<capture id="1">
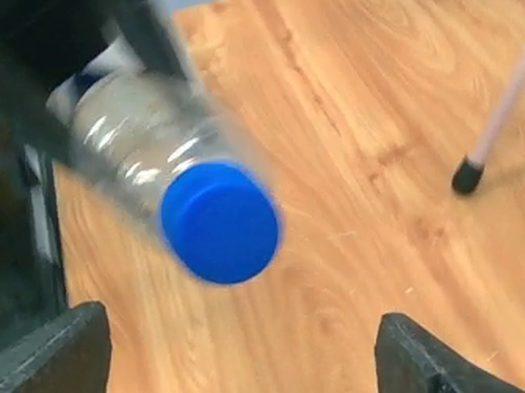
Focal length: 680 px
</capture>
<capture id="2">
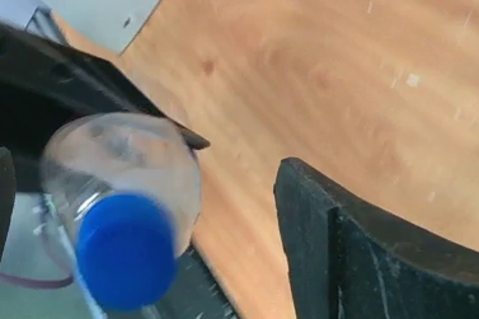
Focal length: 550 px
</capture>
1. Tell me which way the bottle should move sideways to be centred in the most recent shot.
right
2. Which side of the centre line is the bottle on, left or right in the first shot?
left
